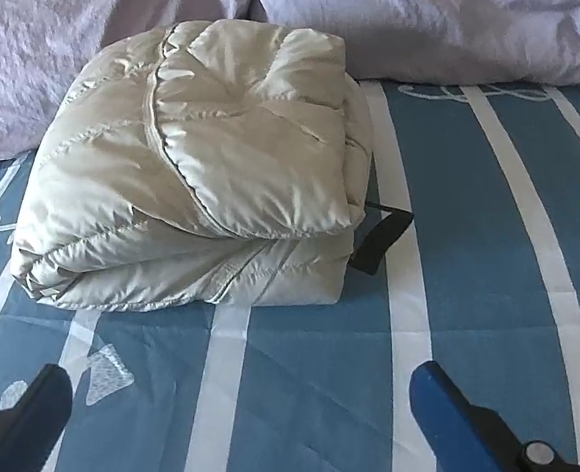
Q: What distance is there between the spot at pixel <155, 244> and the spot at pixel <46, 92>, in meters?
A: 0.395 meters.
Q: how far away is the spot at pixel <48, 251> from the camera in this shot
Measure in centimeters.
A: 25.5 centimeters.
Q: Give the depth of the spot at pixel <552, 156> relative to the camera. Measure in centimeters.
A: 37.6 centimeters.
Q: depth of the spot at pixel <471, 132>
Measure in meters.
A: 0.415 meters.
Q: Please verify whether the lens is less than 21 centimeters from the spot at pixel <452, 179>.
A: No.
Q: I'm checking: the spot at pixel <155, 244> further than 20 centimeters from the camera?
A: Yes.
